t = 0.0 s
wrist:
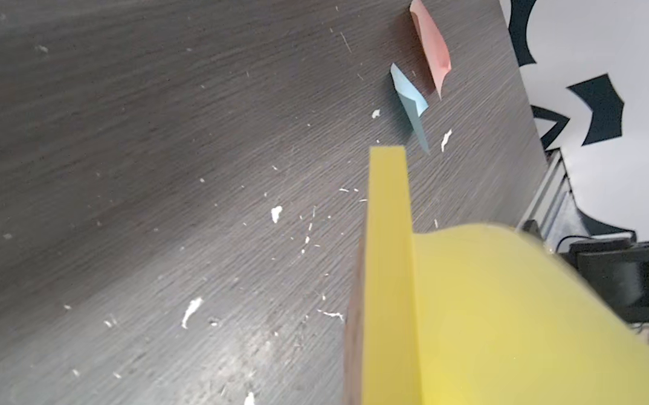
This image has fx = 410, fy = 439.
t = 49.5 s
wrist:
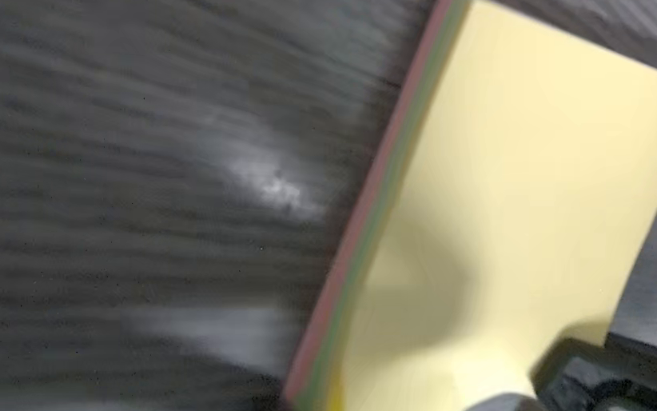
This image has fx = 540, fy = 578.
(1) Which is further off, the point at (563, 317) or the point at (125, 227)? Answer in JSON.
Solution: {"estimate": "point at (563, 317)"}
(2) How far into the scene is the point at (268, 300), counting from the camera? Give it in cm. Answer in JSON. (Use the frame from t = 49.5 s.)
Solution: {"estimate_cm": 8.6}
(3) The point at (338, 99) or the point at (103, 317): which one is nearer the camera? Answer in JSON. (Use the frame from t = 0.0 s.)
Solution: {"estimate": "point at (103, 317)"}
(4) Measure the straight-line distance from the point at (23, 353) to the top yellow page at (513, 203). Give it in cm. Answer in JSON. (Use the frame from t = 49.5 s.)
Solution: {"estimate_cm": 7.3}
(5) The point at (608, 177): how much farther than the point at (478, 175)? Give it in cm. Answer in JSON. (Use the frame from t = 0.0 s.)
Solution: {"estimate_cm": 19.9}
